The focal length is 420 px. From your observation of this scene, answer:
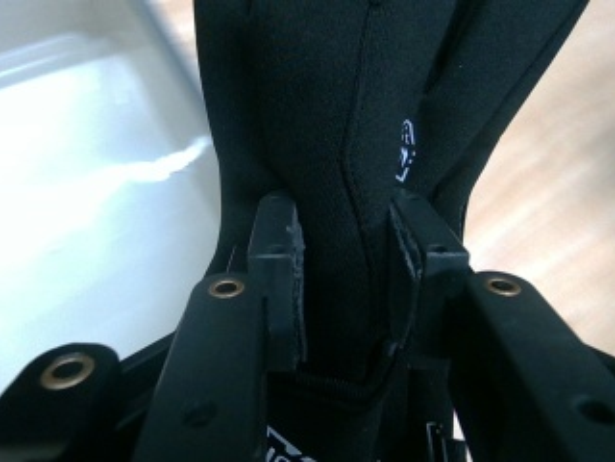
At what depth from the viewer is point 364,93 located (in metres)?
0.091

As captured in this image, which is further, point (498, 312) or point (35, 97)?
point (35, 97)

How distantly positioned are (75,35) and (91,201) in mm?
113

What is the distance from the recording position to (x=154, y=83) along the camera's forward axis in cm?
27.4

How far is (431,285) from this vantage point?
8.0cm

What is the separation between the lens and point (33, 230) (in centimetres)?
23.6

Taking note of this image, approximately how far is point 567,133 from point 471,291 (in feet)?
1.129

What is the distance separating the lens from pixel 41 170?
0.244 meters

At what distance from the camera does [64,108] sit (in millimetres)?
256

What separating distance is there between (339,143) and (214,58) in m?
0.037

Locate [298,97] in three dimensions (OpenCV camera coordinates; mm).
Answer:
(-2, -30, 93)

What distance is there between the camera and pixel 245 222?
106 millimetres

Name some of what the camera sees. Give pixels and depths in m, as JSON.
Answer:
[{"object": "blurred tray", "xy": [20, 193], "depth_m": 0.239}]

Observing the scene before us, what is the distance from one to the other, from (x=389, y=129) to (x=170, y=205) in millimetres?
192

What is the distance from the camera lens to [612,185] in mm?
344

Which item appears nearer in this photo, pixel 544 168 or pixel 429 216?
pixel 429 216

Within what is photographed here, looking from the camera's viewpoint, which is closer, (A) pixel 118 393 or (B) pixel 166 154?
(A) pixel 118 393

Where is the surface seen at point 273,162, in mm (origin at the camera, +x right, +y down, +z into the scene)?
(-8, -16, 99)
